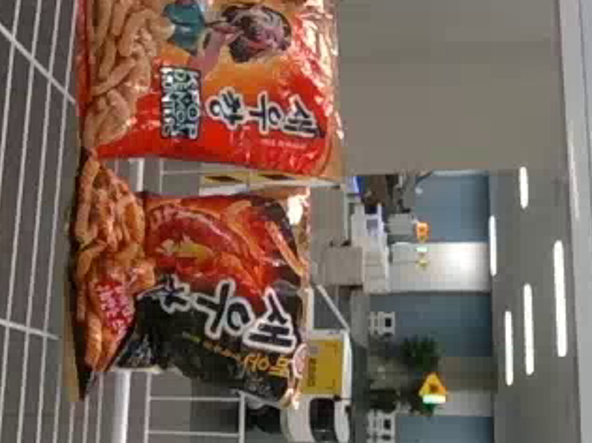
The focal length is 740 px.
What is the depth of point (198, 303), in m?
0.506
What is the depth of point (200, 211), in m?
0.526
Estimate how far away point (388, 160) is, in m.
2.279
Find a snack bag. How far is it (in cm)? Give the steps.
Pixel: (203, 72)
Edge pixels: (77, 45), (334, 67)
Span in pixels = √((334 - 77)² + (67 - 45)²) = 258 px
Real span ≈ 19.8 cm
Distance from the camera = focal length · real span / span in pixels = 740 · 19.8 / 258 = 56.8 cm
